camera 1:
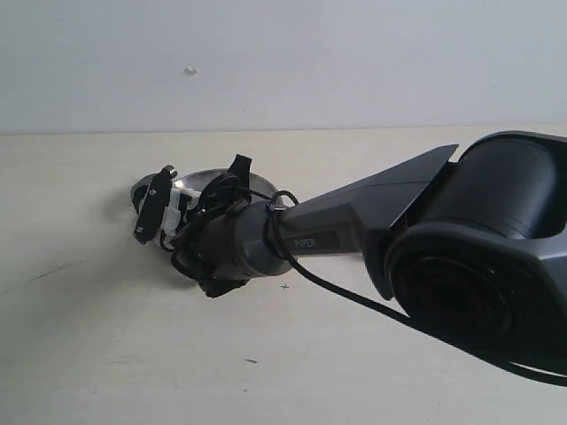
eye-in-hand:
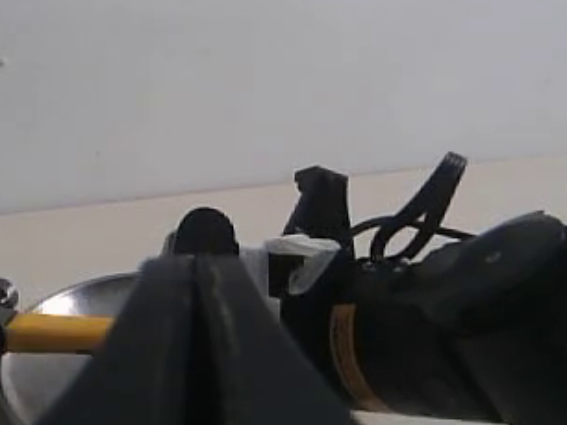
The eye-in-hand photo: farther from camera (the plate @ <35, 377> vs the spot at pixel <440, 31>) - the spot at pixel <440, 31>
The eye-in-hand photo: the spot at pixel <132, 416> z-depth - 8 cm
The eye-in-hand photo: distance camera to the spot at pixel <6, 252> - 65 cm
